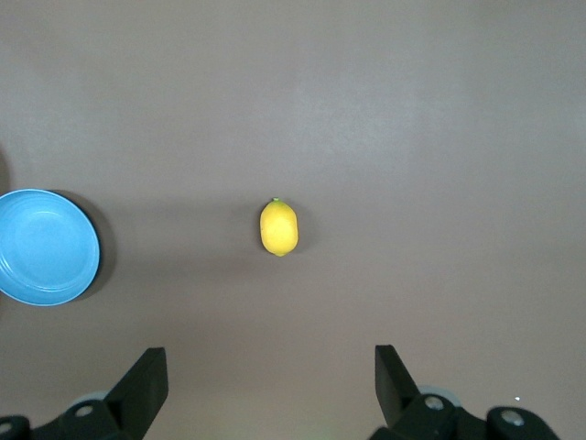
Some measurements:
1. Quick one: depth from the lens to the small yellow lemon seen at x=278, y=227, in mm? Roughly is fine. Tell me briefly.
Around 549 mm.
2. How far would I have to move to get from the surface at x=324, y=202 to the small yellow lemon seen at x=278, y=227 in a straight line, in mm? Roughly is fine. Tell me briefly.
It comes to 100 mm.
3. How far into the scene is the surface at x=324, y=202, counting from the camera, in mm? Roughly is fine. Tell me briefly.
Close to 600 mm.
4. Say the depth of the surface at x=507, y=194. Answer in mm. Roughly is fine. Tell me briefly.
Close to 602 mm.
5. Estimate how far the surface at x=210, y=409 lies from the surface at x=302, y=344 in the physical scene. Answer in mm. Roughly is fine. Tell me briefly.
That's roughly 219 mm.
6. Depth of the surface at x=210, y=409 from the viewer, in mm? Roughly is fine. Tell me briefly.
664 mm from the camera.
